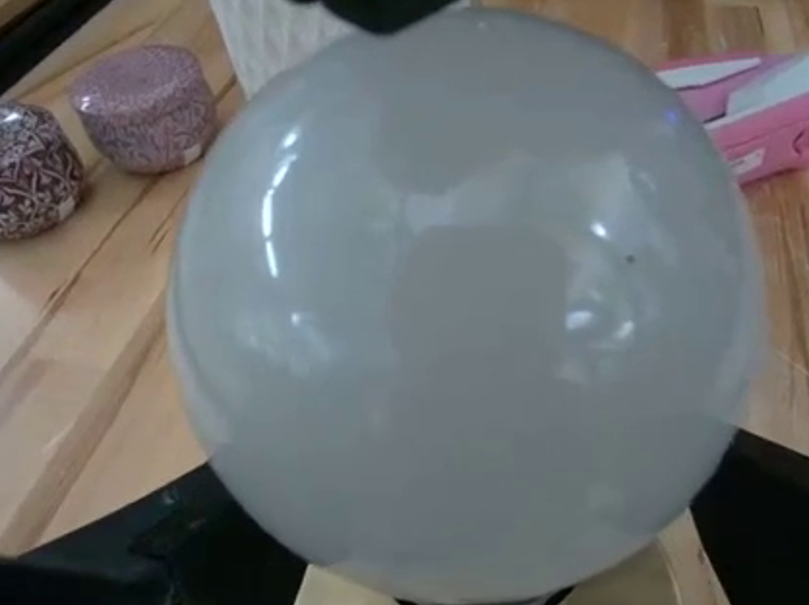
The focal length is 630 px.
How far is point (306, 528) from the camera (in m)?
0.068
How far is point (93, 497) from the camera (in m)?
0.199
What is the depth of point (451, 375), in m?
0.060
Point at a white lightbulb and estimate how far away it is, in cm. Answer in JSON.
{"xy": [461, 308], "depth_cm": 6.0}
